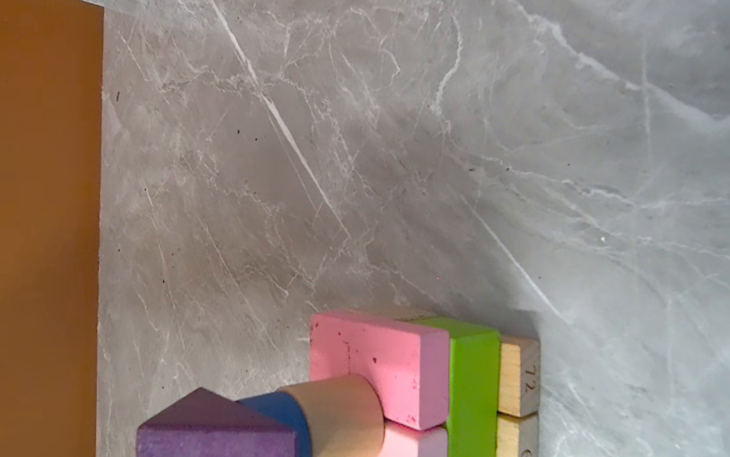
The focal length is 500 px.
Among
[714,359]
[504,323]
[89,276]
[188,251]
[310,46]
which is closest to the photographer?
[714,359]

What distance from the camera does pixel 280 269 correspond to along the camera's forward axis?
33.1 cm

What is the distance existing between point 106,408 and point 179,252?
27.3 cm

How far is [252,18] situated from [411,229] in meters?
0.218

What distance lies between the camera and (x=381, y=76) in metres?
0.264

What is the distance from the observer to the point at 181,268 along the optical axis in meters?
0.452

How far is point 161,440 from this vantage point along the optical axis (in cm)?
12.8

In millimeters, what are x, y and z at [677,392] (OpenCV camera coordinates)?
(99, 49, 154)

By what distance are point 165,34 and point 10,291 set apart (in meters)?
0.363

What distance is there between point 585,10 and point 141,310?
489mm

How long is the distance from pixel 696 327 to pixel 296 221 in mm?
224

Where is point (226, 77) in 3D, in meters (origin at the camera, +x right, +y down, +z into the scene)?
(-0.108, -0.111, 0.398)

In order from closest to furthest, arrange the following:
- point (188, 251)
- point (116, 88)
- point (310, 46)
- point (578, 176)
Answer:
point (578, 176) → point (310, 46) → point (188, 251) → point (116, 88)

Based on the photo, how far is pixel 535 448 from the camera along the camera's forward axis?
0.188m

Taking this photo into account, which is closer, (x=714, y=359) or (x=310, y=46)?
(x=714, y=359)

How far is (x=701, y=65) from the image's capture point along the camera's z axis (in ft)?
0.501

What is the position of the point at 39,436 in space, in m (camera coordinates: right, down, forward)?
(-0.403, 0.243, 0.640)

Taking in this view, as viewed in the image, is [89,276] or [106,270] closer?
[106,270]

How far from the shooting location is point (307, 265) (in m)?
0.308

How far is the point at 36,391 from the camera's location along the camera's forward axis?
2.090ft

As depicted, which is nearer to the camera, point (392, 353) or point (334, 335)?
point (392, 353)

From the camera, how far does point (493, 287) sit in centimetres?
20.7

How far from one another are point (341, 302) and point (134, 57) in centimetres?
42.9
